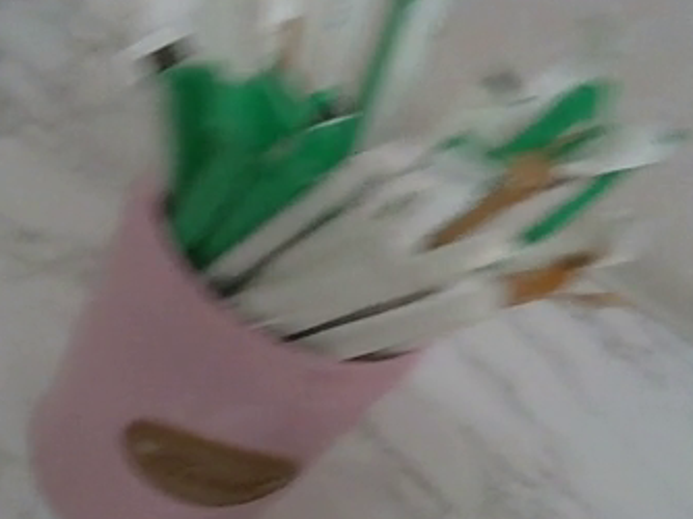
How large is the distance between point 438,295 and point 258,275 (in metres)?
0.045

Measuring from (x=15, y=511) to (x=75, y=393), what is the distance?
0.069 m

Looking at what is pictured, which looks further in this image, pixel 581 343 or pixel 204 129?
pixel 581 343

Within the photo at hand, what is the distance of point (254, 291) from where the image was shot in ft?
0.654

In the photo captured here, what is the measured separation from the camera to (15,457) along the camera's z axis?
1.017 feet

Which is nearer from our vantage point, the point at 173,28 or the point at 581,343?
the point at 173,28

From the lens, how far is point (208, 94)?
166 mm

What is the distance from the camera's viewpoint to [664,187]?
0.564 m

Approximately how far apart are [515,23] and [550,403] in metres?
0.234

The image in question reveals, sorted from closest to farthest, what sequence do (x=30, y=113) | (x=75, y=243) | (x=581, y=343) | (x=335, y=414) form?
(x=335, y=414), (x=75, y=243), (x=30, y=113), (x=581, y=343)

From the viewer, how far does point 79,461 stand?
274mm

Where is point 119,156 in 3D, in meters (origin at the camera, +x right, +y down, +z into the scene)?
(-0.127, -0.057, 0.445)

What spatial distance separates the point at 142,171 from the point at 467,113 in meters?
0.280

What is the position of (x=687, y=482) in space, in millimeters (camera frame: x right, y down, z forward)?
(203, 134, 499)

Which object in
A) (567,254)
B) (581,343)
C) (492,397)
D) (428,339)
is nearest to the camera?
(567,254)

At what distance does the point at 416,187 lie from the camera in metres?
0.168

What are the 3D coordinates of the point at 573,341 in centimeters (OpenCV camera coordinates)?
(14.4, 5.3, 53.4)

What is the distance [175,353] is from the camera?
0.714 feet

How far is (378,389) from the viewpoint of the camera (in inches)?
9.16

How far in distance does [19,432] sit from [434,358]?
234mm

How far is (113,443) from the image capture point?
10.00 inches

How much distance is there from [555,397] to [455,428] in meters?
0.086
